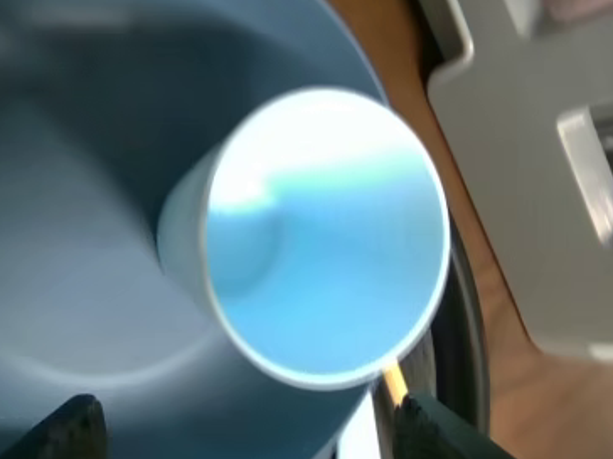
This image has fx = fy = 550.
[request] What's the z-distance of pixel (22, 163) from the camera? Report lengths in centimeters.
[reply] 18.4 centimeters.
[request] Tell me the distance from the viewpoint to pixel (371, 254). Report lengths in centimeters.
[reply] 17.4 centimeters.
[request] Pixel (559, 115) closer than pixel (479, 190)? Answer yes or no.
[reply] Yes.
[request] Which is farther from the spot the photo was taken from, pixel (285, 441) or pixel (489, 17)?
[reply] Pixel (489, 17).
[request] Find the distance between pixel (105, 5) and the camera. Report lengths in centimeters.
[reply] 18.7 centimeters.
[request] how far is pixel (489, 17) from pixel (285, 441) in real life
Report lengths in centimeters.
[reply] 18.7 centimeters.
